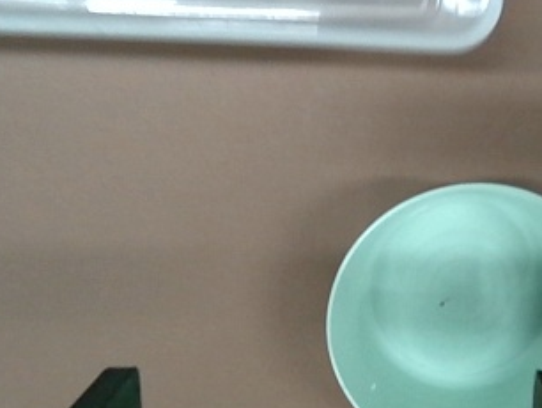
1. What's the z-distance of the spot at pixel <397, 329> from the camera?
0.330 metres
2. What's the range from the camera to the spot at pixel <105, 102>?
0.325 metres
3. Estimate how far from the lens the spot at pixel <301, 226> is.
0.324 metres
